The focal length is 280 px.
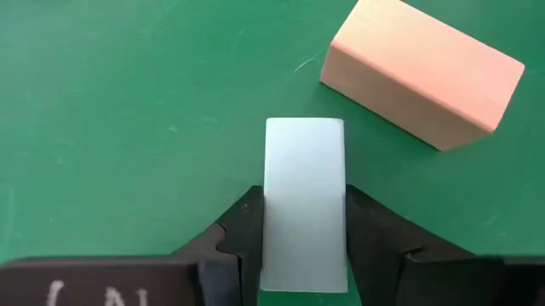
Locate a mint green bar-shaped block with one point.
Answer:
(304, 187)

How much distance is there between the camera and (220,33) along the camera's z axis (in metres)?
0.12

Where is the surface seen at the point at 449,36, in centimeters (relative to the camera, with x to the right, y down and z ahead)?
(5.9, -4.1, 9.3)

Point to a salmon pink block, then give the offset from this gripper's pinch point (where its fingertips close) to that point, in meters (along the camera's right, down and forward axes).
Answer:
(421,72), offset (0.039, -0.047, -0.018)

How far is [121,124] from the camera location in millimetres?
112

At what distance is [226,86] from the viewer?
0.379 feet

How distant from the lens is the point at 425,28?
9.3 centimetres

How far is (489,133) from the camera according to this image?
0.09 metres

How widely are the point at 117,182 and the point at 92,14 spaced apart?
3.03 inches

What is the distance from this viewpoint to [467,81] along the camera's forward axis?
0.09 m

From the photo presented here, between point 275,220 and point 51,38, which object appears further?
point 51,38

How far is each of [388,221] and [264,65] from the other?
0.08m

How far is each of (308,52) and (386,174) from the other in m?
0.06

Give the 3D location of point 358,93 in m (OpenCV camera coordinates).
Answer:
(0.033, -0.025, 0.109)

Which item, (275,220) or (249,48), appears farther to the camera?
(249,48)

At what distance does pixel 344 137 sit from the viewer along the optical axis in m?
0.11

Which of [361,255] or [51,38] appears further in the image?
[51,38]

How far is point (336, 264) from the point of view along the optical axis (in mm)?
92

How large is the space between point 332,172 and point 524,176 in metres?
0.08
